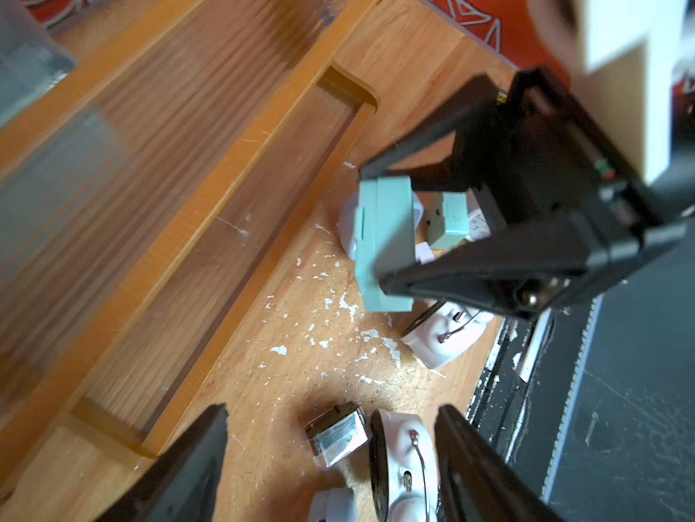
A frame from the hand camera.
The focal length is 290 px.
Which is at a greater distance from the camera, the point at 14,172 or the point at 223,390? Answer: point at 223,390
Which is at a greater distance from the camera, the point at 298,373 or the point at 406,291? Answer: point at 298,373
Which is at a greater distance from the camera, the point at 251,404 or the point at 78,432? Answer: point at 251,404
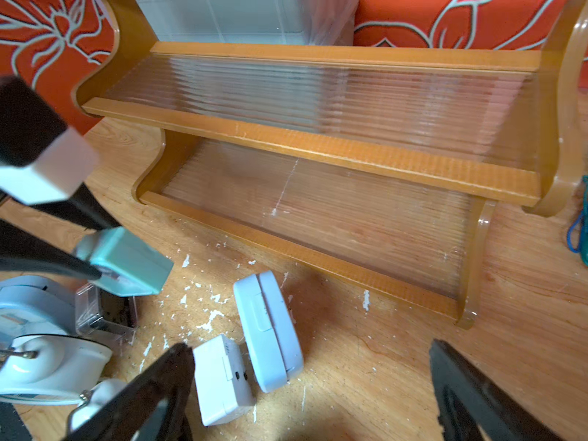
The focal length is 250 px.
Which is at a greater distance from the camera, the point at 352,255 or the point at 19,132? Answer: point at 352,255
Which is at a greater distance from the camera, the point at 73,212 or the point at 415,226? Answer: point at 415,226
Which is at a greater distance from the camera, the point at 83,196 or the point at 376,156? Answer: point at 83,196
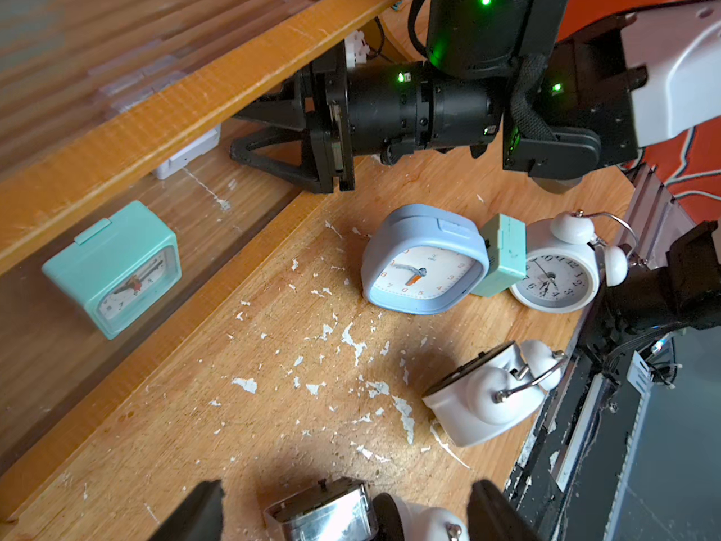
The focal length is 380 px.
Which is at a greater distance from the camera, the point at 170,496 or the point at 644,519? Answer: point at 644,519
Which is at a greater distance from the camera, the point at 148,306 or the point at 480,526? Answer: point at 148,306
Which is at a greater distance from the camera, the point at 665,494 or the point at 194,213? Answer: point at 665,494
